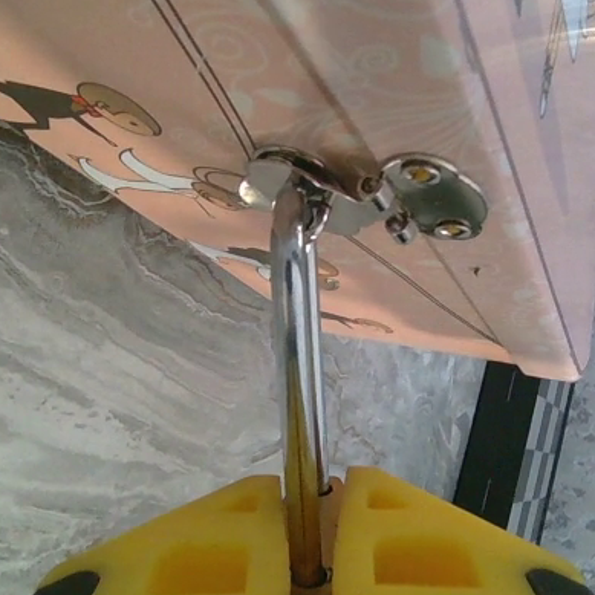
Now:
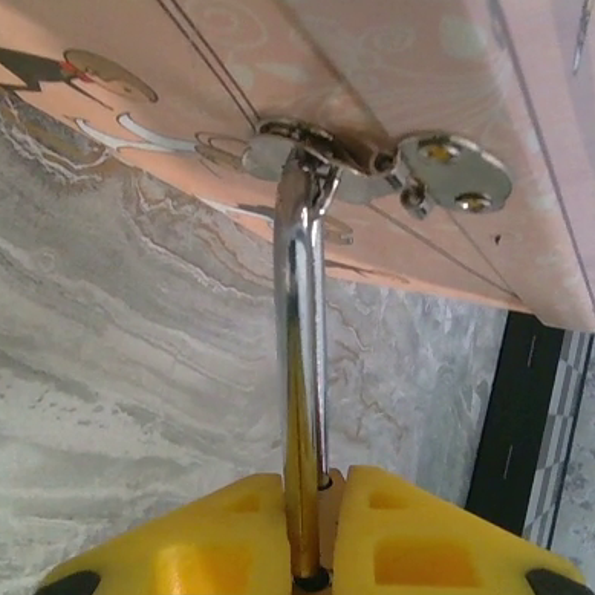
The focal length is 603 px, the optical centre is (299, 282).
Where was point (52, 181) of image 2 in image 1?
[65, 215]
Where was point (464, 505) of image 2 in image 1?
hidden
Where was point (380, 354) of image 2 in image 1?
[358, 381]
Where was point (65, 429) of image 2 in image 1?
[63, 430]
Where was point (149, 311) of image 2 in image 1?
[142, 330]
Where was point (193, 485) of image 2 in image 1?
[175, 491]
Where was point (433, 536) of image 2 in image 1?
on the gripper
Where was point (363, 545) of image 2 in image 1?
on the gripper
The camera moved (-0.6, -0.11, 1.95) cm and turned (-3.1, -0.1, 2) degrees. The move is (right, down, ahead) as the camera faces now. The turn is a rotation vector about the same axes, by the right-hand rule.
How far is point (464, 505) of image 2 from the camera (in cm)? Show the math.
Match in image 1: hidden, so can't triangulate
Depth ~ 42.5 cm
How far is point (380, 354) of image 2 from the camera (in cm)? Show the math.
Match in image 1: (358, 381)
Lens distortion: small
Without the rotation = (358, 381) rotated by (3.1, 0.1, -2) degrees = (361, 346)
Disparity in x = 361 - 380 = -19 px
Pixels from centre = 361 - 299 = 62 px
Depth = (focal length * move right - pixels from centre * move ahead) / disparity = (603 * (-0.6) - 62 * 1.95) / (-19) = (-361.8 - 120.9) / (-19) = -482.7 / (-19) = 25.4 cm
